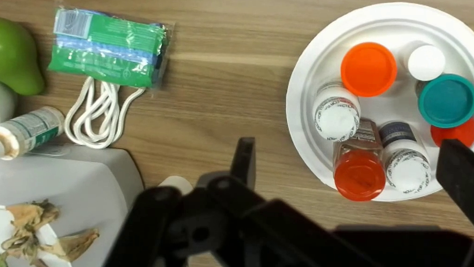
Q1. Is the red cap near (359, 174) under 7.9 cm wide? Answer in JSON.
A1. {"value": true}

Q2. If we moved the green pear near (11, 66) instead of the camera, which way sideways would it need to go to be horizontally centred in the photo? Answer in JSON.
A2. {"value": "right"}

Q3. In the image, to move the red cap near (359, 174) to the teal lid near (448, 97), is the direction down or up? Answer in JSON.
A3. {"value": "up"}

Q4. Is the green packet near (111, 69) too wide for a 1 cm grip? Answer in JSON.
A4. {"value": true}

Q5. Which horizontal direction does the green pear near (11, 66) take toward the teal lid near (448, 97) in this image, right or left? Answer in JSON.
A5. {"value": "right"}

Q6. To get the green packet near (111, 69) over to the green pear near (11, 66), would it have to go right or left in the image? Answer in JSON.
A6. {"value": "left"}

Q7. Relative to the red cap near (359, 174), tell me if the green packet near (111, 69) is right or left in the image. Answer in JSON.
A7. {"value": "left"}

